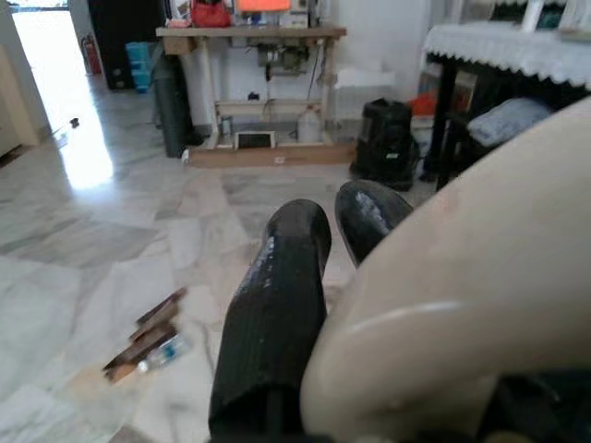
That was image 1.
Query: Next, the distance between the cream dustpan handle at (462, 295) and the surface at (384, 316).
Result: About 1.3 centimeters apart.
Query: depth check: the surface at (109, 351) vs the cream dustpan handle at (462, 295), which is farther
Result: I think the surface at (109, 351).
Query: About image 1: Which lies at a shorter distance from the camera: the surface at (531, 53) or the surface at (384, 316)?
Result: The surface at (384, 316) is nearer the lens.
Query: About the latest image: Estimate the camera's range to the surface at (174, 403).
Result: The camera is 90.9 centimeters from the surface at (174, 403).
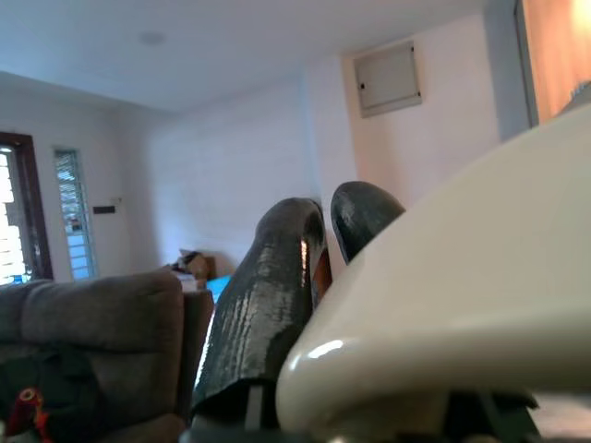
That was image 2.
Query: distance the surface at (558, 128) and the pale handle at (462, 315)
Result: Close to 4.5 centimeters.
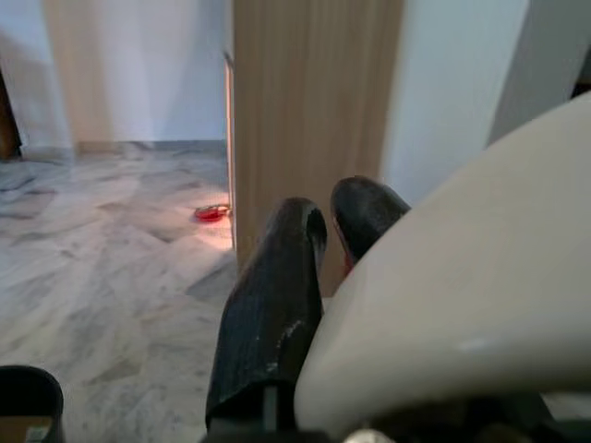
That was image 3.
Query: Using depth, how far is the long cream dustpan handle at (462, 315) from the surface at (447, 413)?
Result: Looks like 2.2 centimeters.
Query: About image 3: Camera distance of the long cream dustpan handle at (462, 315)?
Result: Maybe 6.7 centimeters.
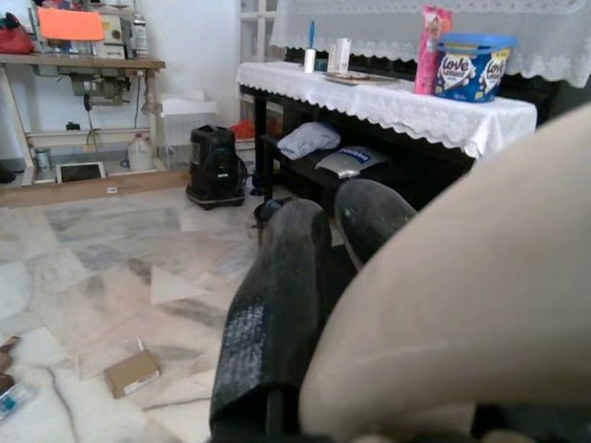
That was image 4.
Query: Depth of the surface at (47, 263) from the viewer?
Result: Looks like 151.1 centimeters.
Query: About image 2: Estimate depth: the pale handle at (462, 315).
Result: I'd estimate 5.6 centimeters.
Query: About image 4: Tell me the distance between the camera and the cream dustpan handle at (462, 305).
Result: 6.0 centimeters from the camera.
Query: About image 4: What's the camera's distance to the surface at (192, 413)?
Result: 97.9 centimeters, roughly.
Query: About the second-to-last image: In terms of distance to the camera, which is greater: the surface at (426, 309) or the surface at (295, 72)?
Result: It would be the surface at (295, 72).
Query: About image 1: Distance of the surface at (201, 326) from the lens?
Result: Roughly 112.1 centimeters from the viewpoint.
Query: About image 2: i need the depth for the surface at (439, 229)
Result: Somewhere near 7.1 centimeters.
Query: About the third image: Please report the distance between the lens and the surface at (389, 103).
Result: I'd estimate 105.6 centimeters.
